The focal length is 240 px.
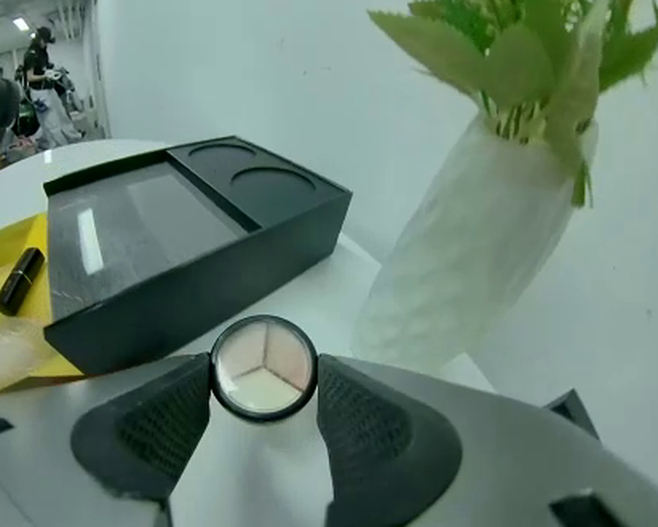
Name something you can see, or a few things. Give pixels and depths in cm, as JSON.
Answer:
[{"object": "vase", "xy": [484, 238], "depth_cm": 9.7}]

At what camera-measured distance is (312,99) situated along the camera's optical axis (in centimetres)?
27.2

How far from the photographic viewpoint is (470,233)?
100 millimetres

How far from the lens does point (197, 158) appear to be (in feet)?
0.73

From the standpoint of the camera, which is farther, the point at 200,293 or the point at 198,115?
the point at 198,115

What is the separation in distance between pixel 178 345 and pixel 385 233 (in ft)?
0.80

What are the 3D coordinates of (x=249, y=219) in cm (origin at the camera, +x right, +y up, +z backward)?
(-5.7, 3.2, -16.9)

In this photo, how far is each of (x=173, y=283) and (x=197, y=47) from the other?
571 mm

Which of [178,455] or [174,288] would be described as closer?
[178,455]

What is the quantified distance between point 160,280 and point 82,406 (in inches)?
3.04

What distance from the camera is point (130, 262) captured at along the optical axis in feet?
0.40

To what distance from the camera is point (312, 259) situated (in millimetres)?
244

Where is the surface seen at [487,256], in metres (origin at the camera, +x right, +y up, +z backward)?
(0.067, 0.002, -0.099)

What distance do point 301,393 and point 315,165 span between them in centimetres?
28.2

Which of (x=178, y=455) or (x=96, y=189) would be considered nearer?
(x=178, y=455)

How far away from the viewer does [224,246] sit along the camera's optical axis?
134 millimetres

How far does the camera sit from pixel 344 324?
0.709 feet

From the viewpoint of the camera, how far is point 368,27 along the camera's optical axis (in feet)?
0.63
